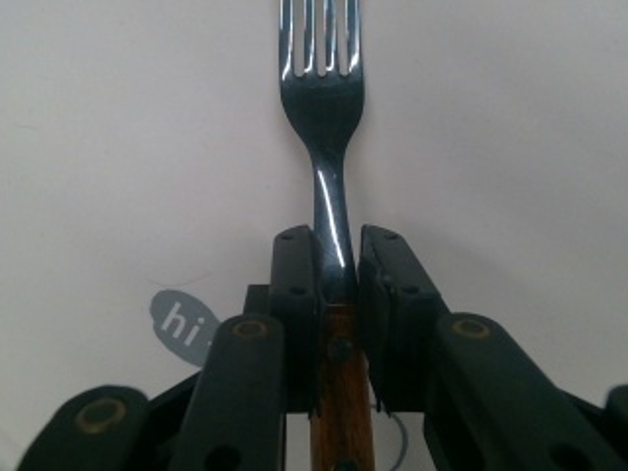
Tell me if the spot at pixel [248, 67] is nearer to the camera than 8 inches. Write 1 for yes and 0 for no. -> 1
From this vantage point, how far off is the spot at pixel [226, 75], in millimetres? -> The spot at pixel [226, 75] sits about 129 millimetres away.
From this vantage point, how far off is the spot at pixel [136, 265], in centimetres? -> Looks like 13.3 centimetres.
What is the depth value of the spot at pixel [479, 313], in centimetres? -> It's roughly 12.8 centimetres from the lens.
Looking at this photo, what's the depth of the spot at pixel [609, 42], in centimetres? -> Its depth is about 12.3 centimetres.
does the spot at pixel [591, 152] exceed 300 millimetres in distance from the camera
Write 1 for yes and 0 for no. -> 0
